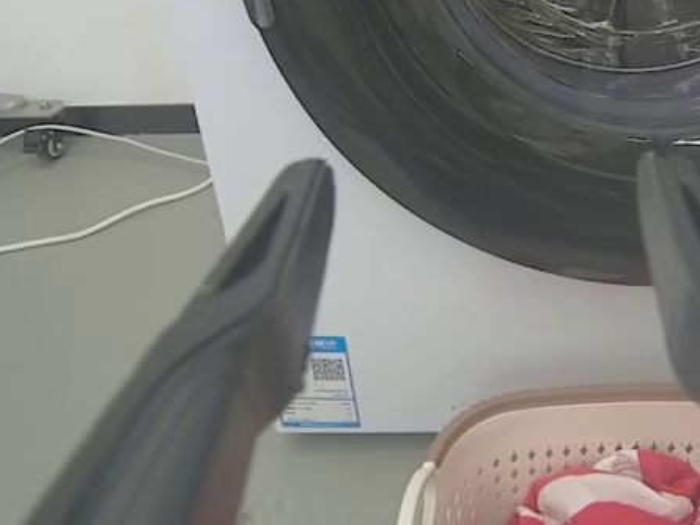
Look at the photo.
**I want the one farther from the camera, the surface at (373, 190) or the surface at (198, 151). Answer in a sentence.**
Checking the surface at (373, 190) against the surface at (198, 151), the farther from the camera turns out to be the surface at (198, 151).

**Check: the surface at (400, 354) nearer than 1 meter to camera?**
Yes

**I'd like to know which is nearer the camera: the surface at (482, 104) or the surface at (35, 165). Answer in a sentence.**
For the surface at (482, 104) versus the surface at (35, 165), closer to the camera is the surface at (482, 104).

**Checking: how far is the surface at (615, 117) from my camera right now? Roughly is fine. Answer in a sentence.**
From the lens, the surface at (615, 117) is about 0.49 meters away.

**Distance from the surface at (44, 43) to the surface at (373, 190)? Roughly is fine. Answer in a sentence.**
The vector from the surface at (373, 190) to the surface at (44, 43) has a length of 0.87 meters.

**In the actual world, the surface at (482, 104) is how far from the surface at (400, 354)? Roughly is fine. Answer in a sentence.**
The actual distance between the surface at (482, 104) and the surface at (400, 354) is close to 0.25 meters.

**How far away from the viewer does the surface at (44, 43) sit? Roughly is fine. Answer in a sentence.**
From the look of it, the surface at (44, 43) is 1.23 meters from the camera.

